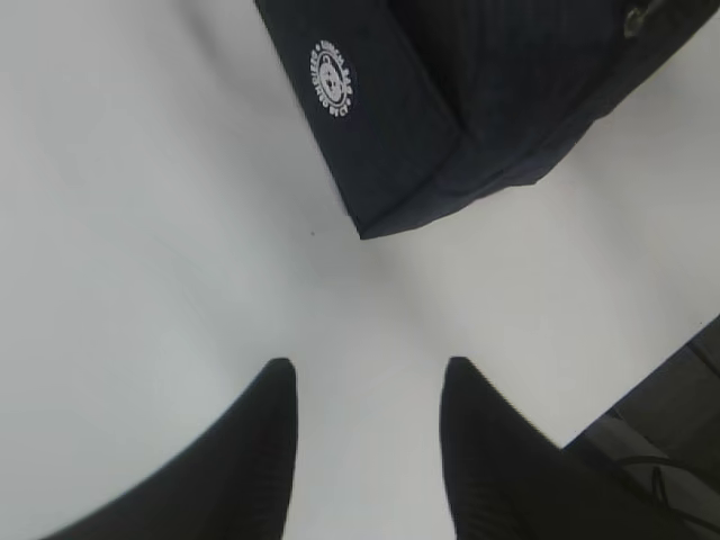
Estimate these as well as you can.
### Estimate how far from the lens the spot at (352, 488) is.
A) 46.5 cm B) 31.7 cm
B) 31.7 cm

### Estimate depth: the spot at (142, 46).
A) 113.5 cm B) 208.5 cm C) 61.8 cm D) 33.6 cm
D) 33.6 cm

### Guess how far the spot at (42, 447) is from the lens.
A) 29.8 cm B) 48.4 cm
A) 29.8 cm

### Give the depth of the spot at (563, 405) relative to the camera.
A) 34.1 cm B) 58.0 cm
A) 34.1 cm

